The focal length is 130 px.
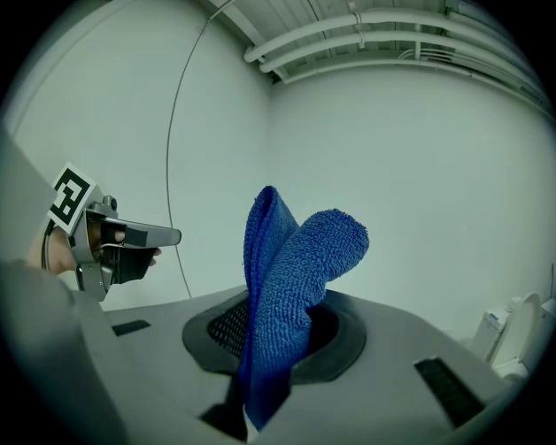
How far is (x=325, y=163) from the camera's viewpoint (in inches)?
36.49

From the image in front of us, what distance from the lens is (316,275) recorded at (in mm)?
67

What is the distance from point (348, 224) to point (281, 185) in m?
1.06

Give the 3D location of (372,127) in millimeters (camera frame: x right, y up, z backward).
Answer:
(701, 700, -745)

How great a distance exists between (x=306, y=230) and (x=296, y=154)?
3.672ft

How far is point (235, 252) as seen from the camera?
85.7 centimetres

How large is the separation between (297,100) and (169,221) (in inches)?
57.11

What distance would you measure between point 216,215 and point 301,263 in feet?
2.44

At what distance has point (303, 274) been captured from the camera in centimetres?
6.7

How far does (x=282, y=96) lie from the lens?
1.09 m

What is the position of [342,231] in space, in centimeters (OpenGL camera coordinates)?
(4.0, -0.6, -7.9)

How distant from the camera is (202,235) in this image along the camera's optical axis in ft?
2.08

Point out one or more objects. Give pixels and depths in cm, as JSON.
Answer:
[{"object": "cloth", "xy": [291, 271], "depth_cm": 6.9}]

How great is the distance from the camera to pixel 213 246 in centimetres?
70.0

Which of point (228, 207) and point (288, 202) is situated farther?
point (288, 202)

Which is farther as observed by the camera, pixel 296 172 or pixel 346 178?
pixel 296 172

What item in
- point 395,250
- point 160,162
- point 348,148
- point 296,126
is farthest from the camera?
point 296,126

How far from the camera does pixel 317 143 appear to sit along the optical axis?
95.1 cm
